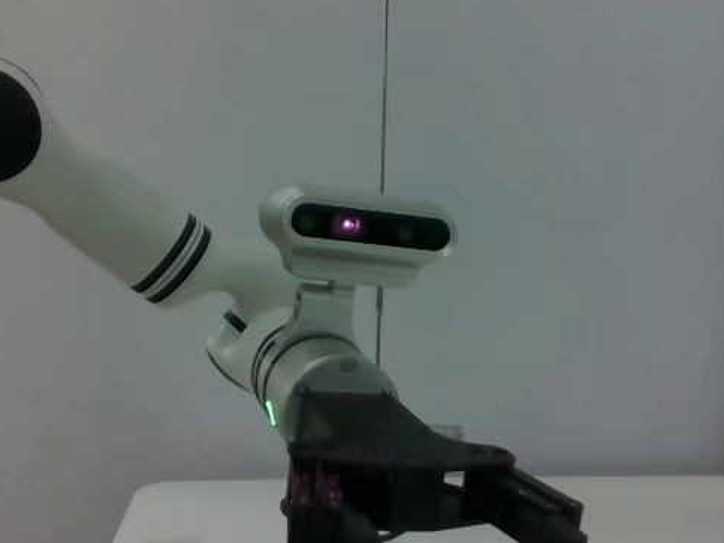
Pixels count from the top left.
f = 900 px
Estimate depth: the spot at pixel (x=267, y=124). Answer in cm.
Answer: around 79.0 cm
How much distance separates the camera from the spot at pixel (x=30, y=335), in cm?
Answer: around 79.6 cm
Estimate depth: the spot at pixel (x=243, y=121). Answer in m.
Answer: around 0.788 m
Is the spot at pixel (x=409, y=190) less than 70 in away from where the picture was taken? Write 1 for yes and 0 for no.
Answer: 1
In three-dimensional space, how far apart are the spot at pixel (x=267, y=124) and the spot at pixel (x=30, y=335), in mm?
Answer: around 277 mm
